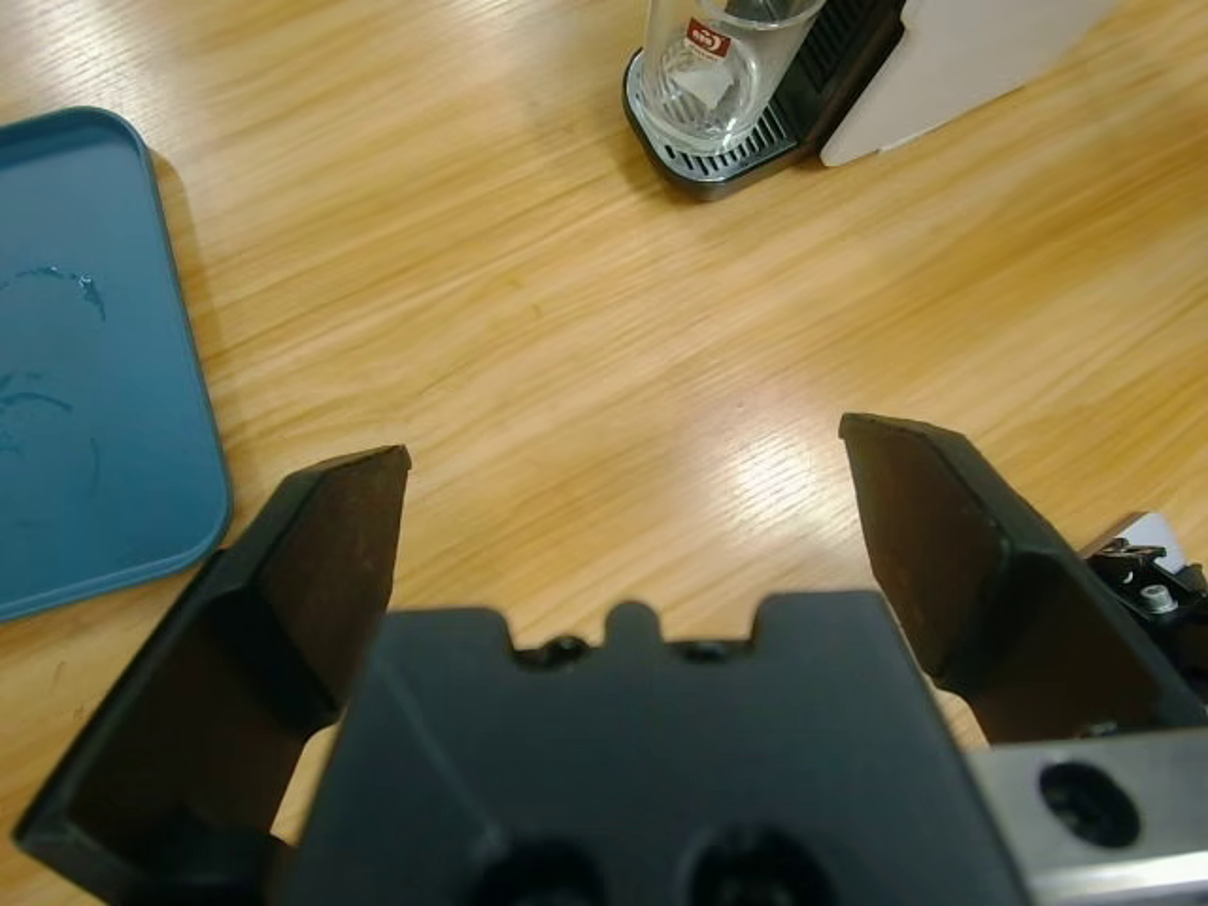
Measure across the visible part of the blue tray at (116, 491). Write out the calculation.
Actual span ≈ 23.1 cm
Edges: (115, 116), (115, 587)
Span in the image = 587 - 116 = 471 px
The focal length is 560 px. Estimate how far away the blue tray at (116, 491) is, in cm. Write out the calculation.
Distance = focal length · actual span / span in the image = 560 · 23.1 / 471 = 27.5 cm
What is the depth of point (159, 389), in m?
0.269
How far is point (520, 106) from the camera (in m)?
0.307
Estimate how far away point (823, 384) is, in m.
0.320
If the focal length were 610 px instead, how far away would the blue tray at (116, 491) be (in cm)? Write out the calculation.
Distance = focal length · actual span / span in the image = 610 · 23.1 / 471 = 29.9 cm
